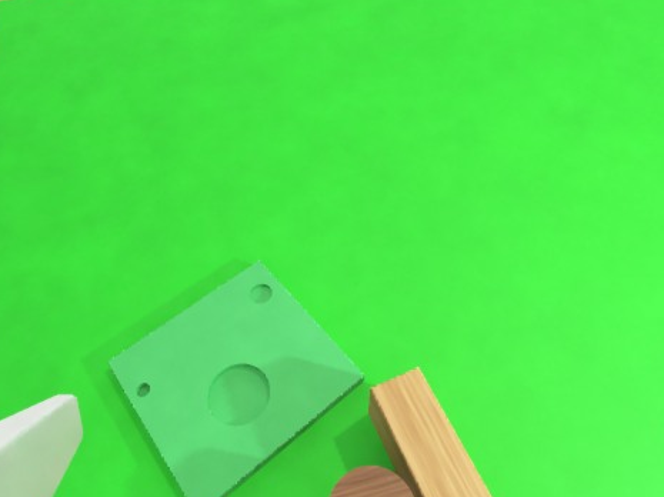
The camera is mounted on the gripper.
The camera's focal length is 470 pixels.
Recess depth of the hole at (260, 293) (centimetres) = 0.4 cm
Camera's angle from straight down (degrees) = 35°
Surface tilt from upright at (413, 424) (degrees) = 90°
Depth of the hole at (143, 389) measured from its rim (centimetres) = 0.6 cm
